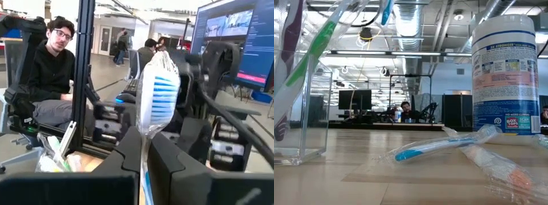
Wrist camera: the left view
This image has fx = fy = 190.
### how far the wrapped brush @ column 156, row 93 from gripper fingers
~31 millimetres

